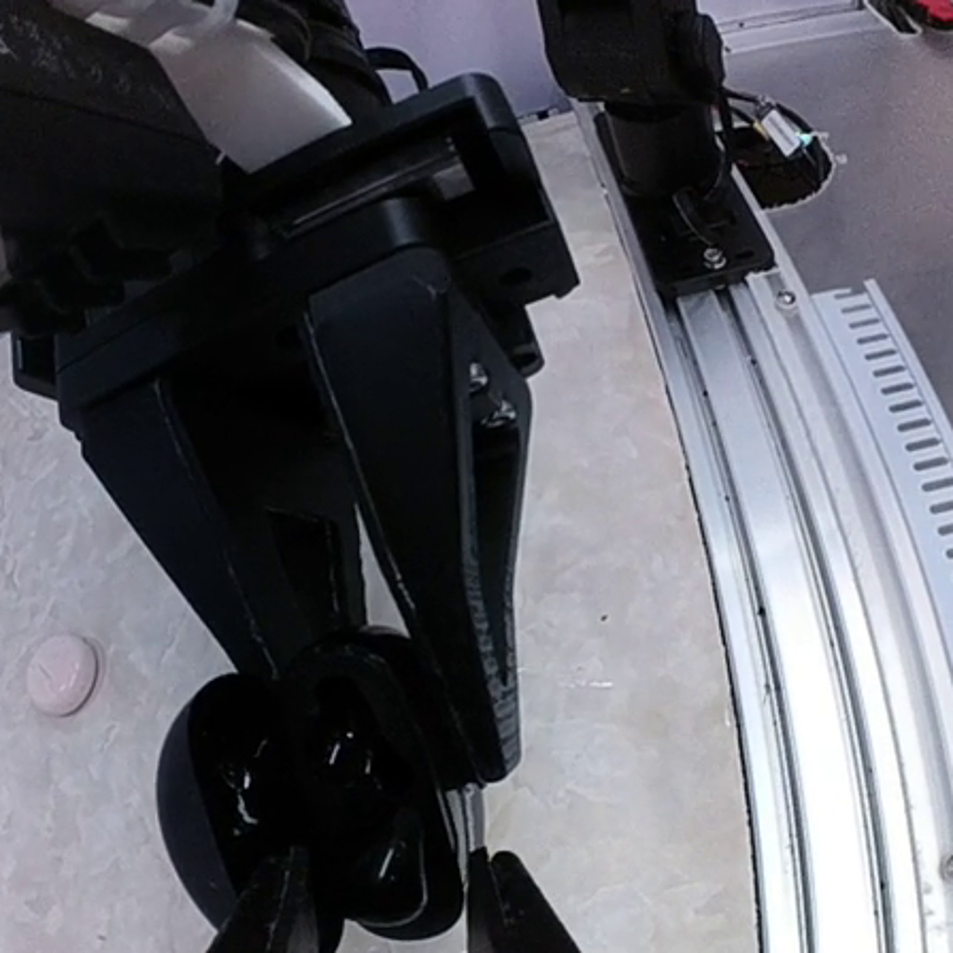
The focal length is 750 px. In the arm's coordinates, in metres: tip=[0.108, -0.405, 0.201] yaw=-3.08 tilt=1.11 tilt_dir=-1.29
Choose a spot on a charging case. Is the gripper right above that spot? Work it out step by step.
Charging case: at (252, 798)
Spot straight below the gripper: (392, 885)
Error right in the image ≈ -0.017 m
Error up in the image ≈ 0.011 m
Image right, in the arm's axes = (cos(yaw), sin(yaw)) = (cos(-3.08), sin(-3.08)) = (-0.998, -0.062)
Image up, in the arm's axes = (-sin(yaw), cos(yaw)) = (0.062, -0.998)
Move = error right * image right + error up * image up = -0.017 * (-0.998, -0.062) + 0.011 * (0.062, -0.998) = (0.018, -0.010) m
Goal = tip + move = (0.108, -0.405) + (0.018, -0.010) = (0.126, -0.415) m
Distance to move = sqrt(0.018^2 + (-0.010)^2) = 0.021 m
Lined up (within 0.02 m)? 0.021 >= 0.02, so no
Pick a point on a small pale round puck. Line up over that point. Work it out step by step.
Small pale round puck: at (62, 675)
Spot straight below the gripper: (392, 885)
Error right in the image ≈ -0.275 m
Error up in the image ≈ 0.141 m
Image right, in the arm's axes = (cos(yaw), sin(yaw)) = (cos(-3.08), sin(-3.08)) = (-0.998, -0.062)
Image up, in the arm's axes = (-sin(yaw), cos(yaw)) = (0.062, -0.998)
Move = error right * image right + error up * image up = -0.275 * (-0.998, -0.062) + 0.141 * (0.062, -0.998) = (0.283, -0.124) m
Goal = tip + move = (0.108, -0.405) + (0.283, -0.124) = (0.391, -0.529) m
Distance to move = sqrt(0.283^2 + (-0.124)^2) = 0.309 m
Lined up to begin with (within 0.02 m)? 0.309 >= 0.02, so no
